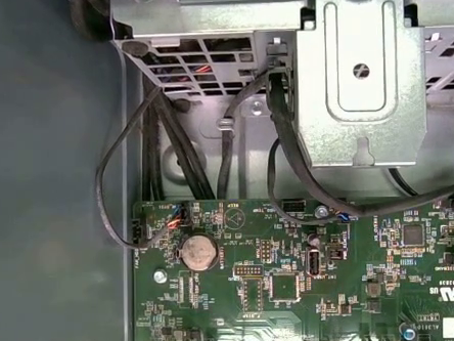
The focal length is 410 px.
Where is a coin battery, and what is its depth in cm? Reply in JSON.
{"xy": [199, 251], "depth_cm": 22.9}
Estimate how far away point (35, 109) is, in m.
0.151
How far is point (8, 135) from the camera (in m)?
0.136
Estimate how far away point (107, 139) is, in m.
0.213
